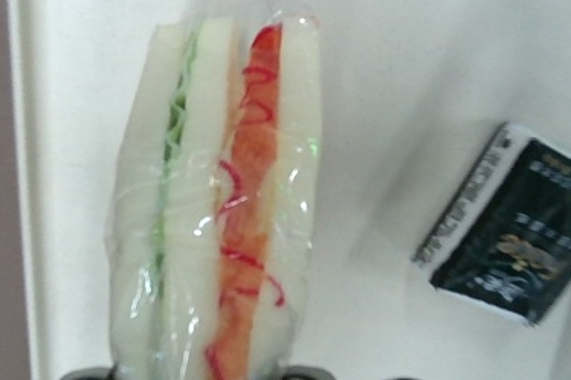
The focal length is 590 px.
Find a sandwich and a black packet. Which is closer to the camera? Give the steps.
Sandwich: pixel (216, 273), depth ≈ 12.7 cm
Black packet: pixel (527, 223), depth ≈ 22.6 cm
Comparison: 12.7 < 22.6
Closer to the camera: sandwich
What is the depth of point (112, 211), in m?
0.144
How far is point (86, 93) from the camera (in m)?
0.229
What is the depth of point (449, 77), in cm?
23.6
